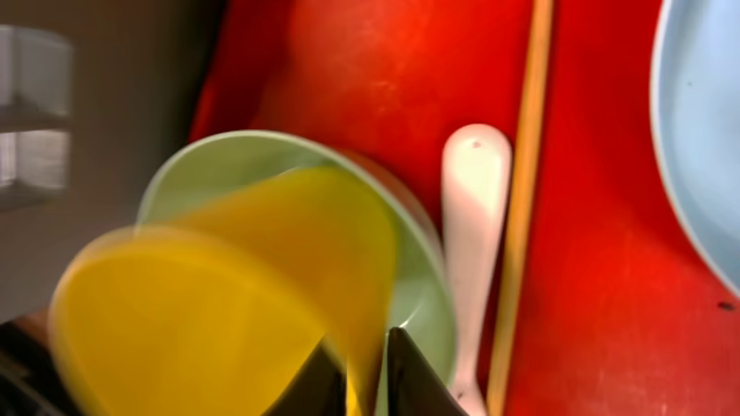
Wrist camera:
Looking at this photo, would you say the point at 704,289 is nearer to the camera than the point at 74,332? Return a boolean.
False
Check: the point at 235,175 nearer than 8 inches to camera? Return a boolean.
True
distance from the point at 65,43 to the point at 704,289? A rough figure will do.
8 inches
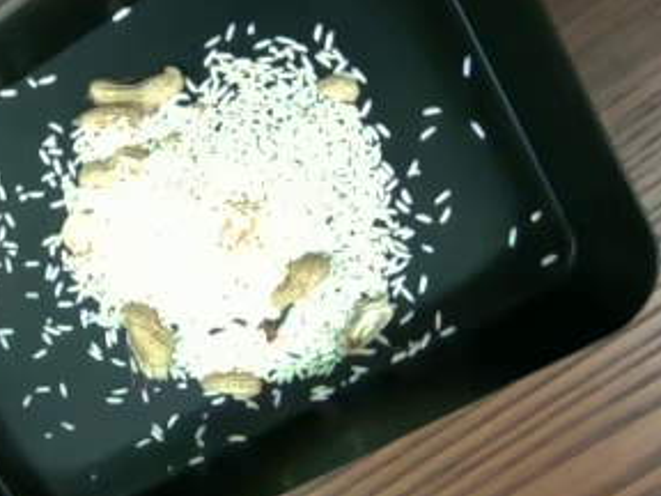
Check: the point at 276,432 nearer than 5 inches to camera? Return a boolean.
False
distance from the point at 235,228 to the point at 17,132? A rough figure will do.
4 inches
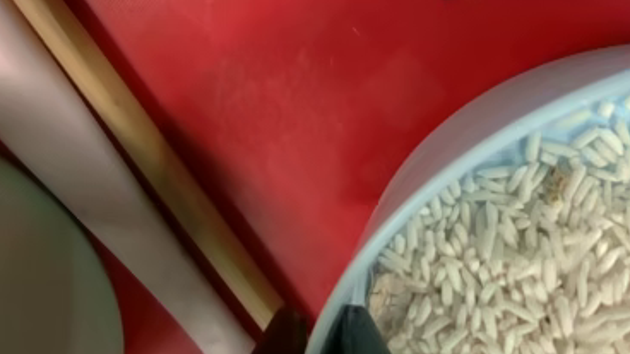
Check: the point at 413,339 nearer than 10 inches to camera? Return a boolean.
True
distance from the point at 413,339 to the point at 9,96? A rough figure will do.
4 inches
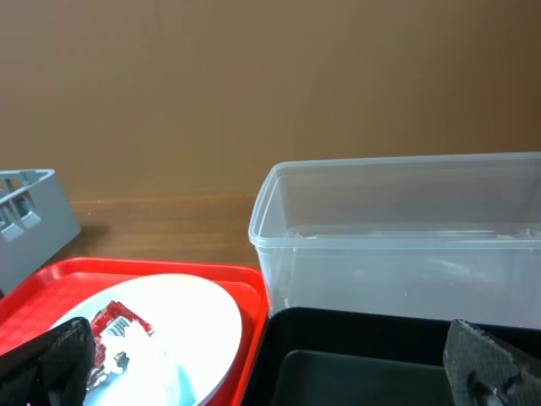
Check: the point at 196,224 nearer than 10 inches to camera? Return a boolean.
False
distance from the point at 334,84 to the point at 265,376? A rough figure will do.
17 inches
